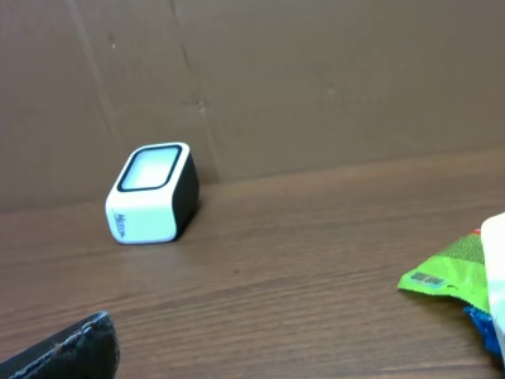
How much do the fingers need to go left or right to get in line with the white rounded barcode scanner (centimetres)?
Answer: left: 19.4 centimeters
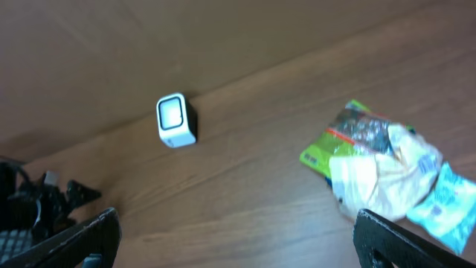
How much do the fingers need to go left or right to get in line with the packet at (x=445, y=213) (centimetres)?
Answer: right: 32.2 centimeters
